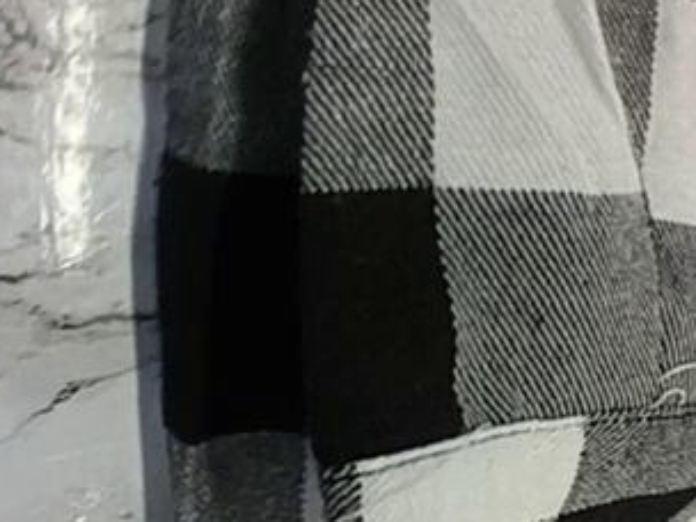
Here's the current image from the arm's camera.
how far apart the surface at column 115, row 511 and the surface at column 243, row 56
Use cm. No need to be exact.
8
What depth does the camera see the surface at column 383, row 353 at? Use cm. No need to be exact.
9
4.8 cm — is the surface at column 165, row 310 closer than that to the camera? (yes/no)
No.
